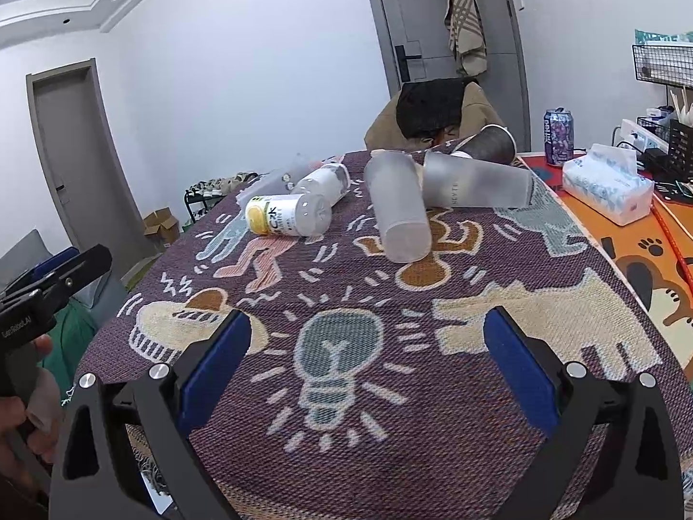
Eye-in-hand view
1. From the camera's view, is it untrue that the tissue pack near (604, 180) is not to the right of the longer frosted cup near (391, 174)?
yes
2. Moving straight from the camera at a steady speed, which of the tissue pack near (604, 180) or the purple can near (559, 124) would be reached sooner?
the tissue pack
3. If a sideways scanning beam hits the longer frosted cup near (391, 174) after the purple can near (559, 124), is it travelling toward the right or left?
left
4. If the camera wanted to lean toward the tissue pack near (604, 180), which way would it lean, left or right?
right
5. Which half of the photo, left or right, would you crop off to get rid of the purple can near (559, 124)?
right
